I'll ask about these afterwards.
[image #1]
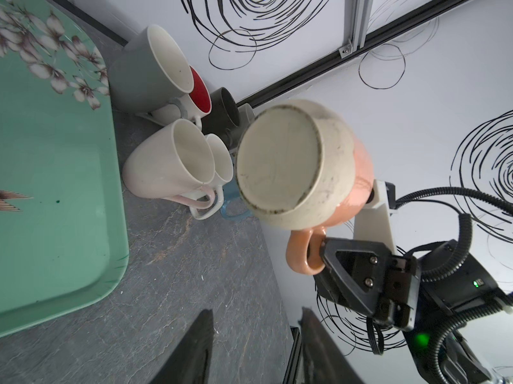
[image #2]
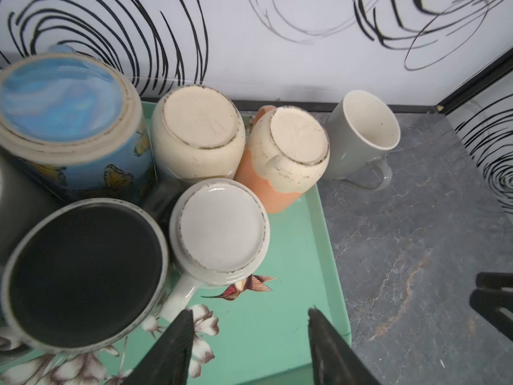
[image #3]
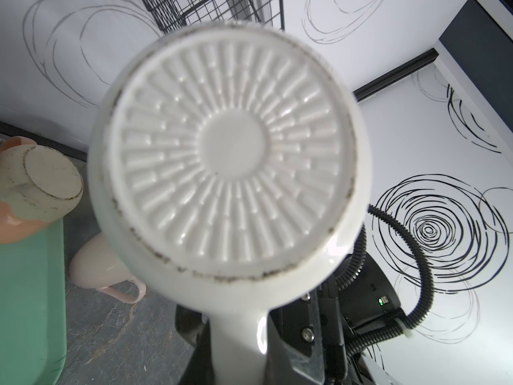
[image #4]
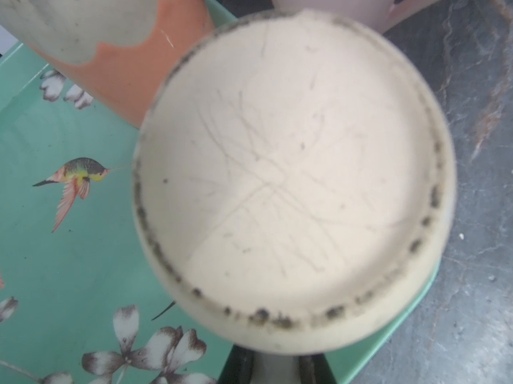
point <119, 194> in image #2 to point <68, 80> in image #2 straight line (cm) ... 7.9
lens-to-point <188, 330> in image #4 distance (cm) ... 14.1
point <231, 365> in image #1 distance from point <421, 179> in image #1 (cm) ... 62.9
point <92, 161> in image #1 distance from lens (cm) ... 25.1
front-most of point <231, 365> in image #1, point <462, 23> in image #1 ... point <231, 365> in image #1
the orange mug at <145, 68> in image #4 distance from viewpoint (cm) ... 12.8
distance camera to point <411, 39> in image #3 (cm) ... 62.5
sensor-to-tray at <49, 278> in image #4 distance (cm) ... 16.8
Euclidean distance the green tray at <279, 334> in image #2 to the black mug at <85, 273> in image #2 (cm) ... 19.2
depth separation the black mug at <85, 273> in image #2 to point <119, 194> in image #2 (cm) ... 5.5
